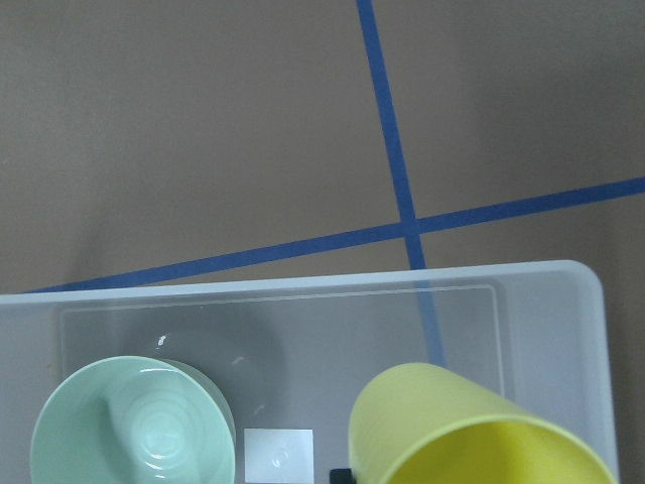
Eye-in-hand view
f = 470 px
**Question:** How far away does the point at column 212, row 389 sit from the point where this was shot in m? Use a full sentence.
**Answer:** Seen from the camera, the point at column 212, row 389 lies at a depth of 0.282 metres.

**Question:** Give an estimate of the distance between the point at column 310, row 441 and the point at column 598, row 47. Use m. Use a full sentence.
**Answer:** The segment joining the point at column 310, row 441 and the point at column 598, row 47 has a length of 0.310 metres.

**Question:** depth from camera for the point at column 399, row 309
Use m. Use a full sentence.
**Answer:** The camera depth at the point at column 399, row 309 is 0.299 metres.

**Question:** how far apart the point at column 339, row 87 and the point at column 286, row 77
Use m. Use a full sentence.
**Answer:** The point at column 286, row 77 lies at a distance from the point at column 339, row 87 of about 0.035 metres.

